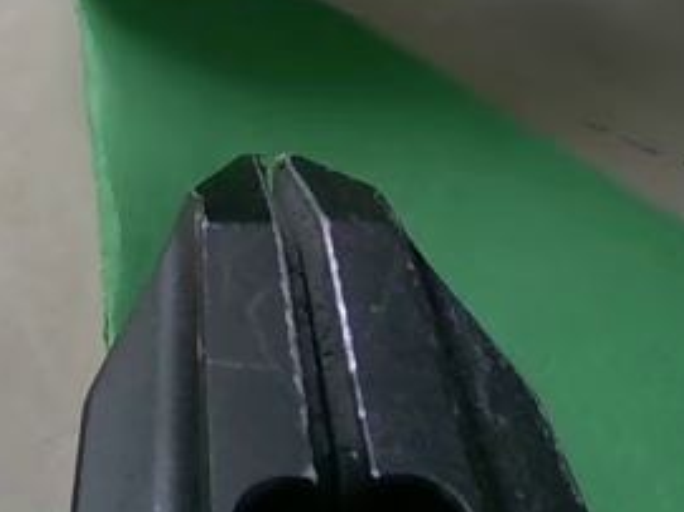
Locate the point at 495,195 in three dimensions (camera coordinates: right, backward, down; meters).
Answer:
(0.017, -0.115, -0.007)

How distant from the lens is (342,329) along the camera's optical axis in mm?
68

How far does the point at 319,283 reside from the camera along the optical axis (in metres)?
0.072

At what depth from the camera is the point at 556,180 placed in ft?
0.387

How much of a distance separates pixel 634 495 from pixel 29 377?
0.187ft

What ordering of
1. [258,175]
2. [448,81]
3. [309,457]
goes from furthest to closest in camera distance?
1. [448,81]
2. [258,175]
3. [309,457]

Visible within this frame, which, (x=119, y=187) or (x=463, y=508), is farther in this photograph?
(x=119, y=187)

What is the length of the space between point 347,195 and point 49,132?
0.043 meters

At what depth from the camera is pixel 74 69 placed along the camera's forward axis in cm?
11.3

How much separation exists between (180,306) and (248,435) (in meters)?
0.012

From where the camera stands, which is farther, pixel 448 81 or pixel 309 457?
pixel 448 81

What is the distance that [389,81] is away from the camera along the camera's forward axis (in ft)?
0.397

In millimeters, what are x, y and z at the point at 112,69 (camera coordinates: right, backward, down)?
(-27, -112, -22)

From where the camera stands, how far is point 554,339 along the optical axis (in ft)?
0.347

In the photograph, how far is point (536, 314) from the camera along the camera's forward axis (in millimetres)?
107

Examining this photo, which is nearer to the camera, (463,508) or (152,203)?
(463,508)

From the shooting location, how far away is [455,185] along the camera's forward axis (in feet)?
0.376

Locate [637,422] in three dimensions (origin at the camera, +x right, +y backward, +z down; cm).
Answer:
(2.8, -10.3, 1.5)

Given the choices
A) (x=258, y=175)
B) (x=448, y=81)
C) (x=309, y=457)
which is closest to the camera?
(x=309, y=457)

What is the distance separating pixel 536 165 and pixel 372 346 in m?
0.058

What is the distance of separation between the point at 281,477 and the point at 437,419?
0.038ft

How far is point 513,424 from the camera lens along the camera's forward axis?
6.9 cm

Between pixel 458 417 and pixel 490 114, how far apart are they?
6.2 centimetres
